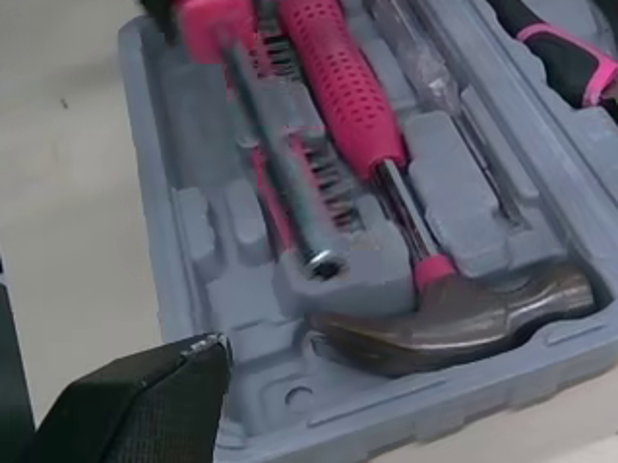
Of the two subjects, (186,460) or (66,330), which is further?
(66,330)

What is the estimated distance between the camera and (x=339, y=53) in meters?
0.282

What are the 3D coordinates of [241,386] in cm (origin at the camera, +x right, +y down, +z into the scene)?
(-1.8, 4.2, 20.6)

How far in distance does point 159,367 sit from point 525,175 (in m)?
0.168

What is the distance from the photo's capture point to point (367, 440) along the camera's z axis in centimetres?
18.4

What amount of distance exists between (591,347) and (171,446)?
13.0 centimetres

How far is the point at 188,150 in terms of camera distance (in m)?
0.273

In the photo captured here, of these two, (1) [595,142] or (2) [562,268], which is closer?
(2) [562,268]

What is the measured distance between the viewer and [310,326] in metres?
0.212

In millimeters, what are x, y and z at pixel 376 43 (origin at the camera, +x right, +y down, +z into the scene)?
(26, -71, 296)

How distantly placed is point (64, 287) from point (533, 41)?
17.9 cm

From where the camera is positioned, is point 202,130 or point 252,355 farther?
point 202,130

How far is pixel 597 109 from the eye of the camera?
9.51 inches

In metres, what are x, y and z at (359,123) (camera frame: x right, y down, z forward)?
(0.017, -0.035, 0.256)

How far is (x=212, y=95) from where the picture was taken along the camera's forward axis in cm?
29.2

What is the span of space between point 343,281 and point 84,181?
118 mm

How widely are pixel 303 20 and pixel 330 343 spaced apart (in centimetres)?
14.6

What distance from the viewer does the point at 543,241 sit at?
21.3cm

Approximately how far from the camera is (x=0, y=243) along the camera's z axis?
0.273 meters

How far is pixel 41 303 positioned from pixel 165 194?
0.168ft

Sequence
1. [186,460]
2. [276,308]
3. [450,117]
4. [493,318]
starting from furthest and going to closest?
[450,117] → [276,308] → [493,318] → [186,460]

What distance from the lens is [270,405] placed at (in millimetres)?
201

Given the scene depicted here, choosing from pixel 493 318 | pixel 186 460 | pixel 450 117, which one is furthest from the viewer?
pixel 450 117
